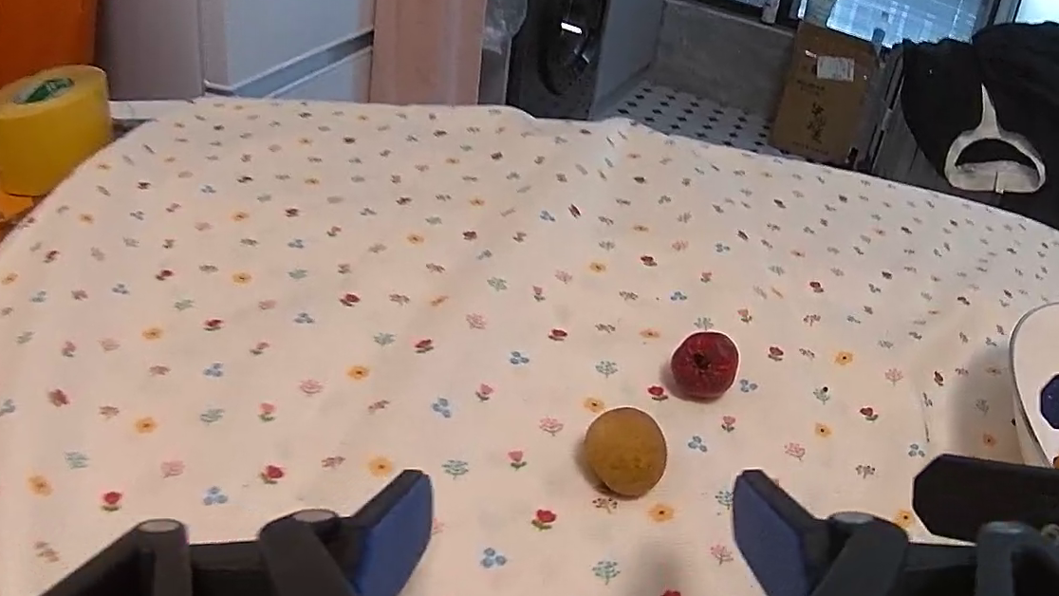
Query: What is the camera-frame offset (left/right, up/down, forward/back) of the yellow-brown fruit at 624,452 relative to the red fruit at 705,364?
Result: left 1.2 in, down 0.9 in, back 1.7 in
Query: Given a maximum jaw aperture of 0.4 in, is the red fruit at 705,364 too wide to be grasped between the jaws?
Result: yes
